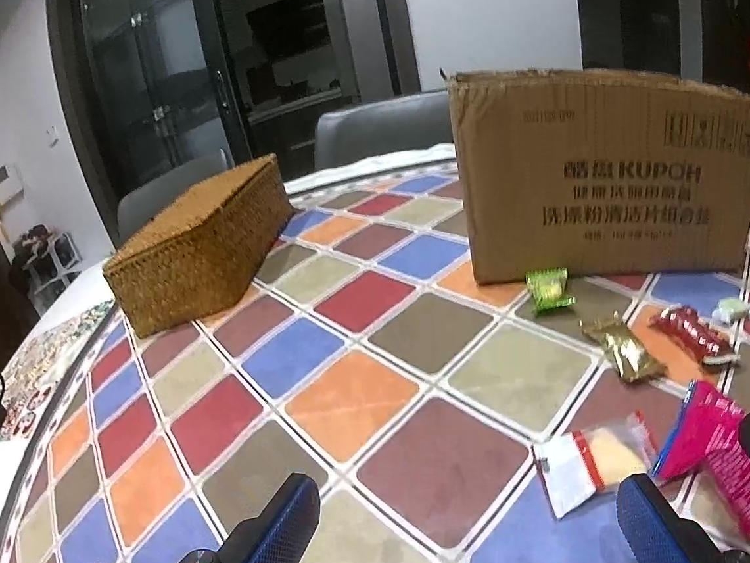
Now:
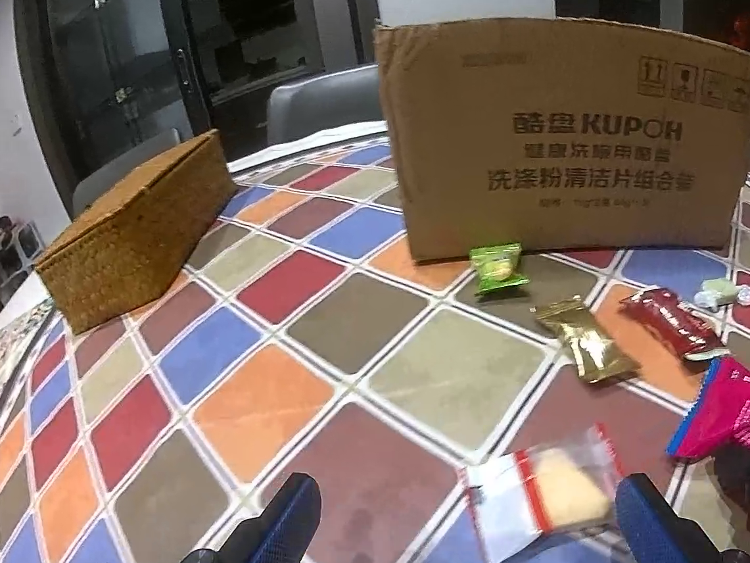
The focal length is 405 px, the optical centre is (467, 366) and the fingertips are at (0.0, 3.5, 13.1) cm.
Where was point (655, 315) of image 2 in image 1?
[679, 328]
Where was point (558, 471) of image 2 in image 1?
[606, 445]
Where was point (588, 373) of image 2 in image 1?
[627, 374]
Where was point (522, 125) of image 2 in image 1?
[571, 171]
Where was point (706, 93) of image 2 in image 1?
[721, 139]
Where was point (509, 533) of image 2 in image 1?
[570, 492]
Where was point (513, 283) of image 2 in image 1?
[563, 303]
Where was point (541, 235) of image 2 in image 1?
[585, 262]
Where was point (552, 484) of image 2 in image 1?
[602, 454]
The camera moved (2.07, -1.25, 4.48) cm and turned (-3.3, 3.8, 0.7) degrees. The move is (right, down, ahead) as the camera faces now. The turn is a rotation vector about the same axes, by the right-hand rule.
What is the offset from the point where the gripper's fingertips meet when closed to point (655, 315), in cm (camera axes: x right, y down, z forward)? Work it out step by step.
Match in image 1: (679, 328)
Lens distortion: too large to triangulate
Estimated depth ≈ 19.1 cm
Right of the camera ≈ 9.6 cm
Down from the camera ≈ -2.6 cm
From the fingertips = (right, down, depth) - fingertips = (9.6, -2.6, 19.1) - (0.0, 3.5, 13.1) = (9.6, -6.1, 6.0) cm
Between the fingers? no
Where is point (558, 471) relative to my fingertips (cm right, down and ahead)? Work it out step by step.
Match in image 1: (606, 445)
Lens distortion: small
Corrected for the turn = (606, 445) rotated by (3.3, -3.8, -0.7) degrees = (576, 418)
Parallax in y = 418 - 471 = -53 px
Pixels from centre = 418 - 366 = 52 px
Depth = (focal length * move down - pixels from centre * move ahead) / parallax = (405 * (-1.25) - 52 * 4.48) / (-53) = (-506.25 - 232.96) / (-53) = -739.21 / (-53) = 13.9 cm
Right of the camera = (x - centre x) * depth / focal length = (558 - 467) * 13.9 / 405 = 3.1 cm
Down from the camera = (y - centre y) * depth / focal length = (471 - 366) * 13.9 / 405 = 3.6 cm
From the fingertips = (right, down, depth) - fingertips = (3.1, 3.6, 13.9) - (0.0, 3.5, 13.1) = (3.1, 0.1, 0.8) cm
Between the fingers? maybe
